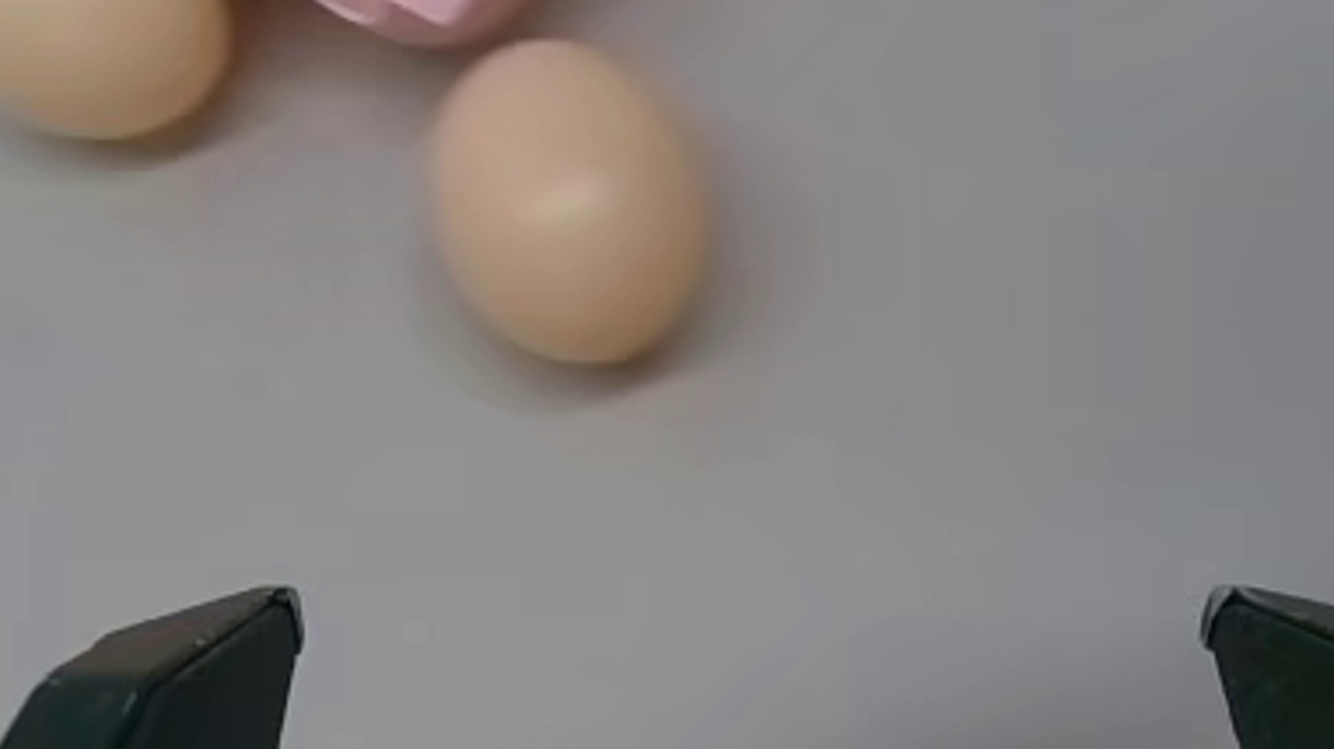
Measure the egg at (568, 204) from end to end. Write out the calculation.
True size: about 4.5 cm
Edges: (568, 43), (568, 362)
Size in pixels = 362 - 43 = 319 px
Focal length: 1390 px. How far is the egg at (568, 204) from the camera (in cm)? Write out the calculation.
Depth = focal length * true size / size in pixels = 1390 * 4.5 / 319 = 19.6 cm
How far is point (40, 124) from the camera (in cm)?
21.8
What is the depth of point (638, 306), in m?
0.19
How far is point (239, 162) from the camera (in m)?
0.23
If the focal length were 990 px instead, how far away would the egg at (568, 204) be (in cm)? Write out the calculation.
Depth = focal length * true size / size in pixels = 990 * 4.5 / 319 = 14.0 cm
